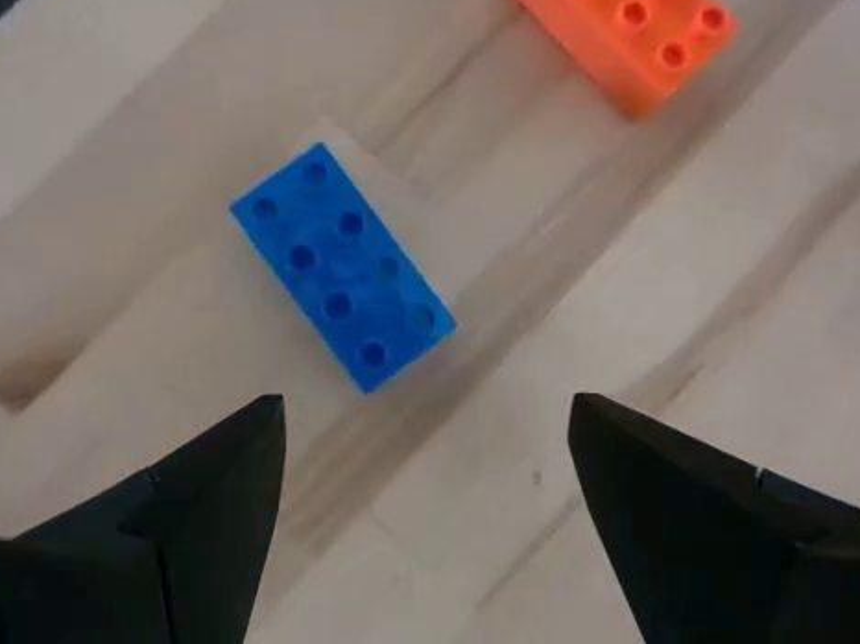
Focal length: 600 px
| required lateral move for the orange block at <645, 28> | right |
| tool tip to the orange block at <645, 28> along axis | 9.4 centimetres |
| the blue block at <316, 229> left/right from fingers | 2.6 centimetres to the left |
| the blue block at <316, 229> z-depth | 16.4 centimetres |
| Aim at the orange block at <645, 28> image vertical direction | up |
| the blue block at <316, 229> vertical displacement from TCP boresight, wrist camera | 2.0 centimetres up |
